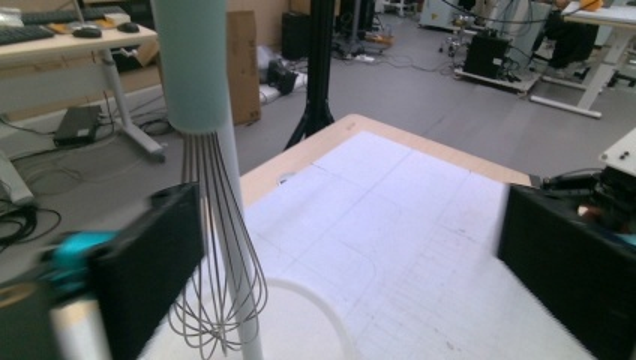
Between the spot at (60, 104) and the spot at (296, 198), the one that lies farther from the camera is the spot at (60, 104).
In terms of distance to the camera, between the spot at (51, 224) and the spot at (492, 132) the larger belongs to the spot at (492, 132).
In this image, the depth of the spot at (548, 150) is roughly 2.24 meters.
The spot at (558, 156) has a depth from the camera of 2.18 meters.
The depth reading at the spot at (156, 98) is 2.46 meters.
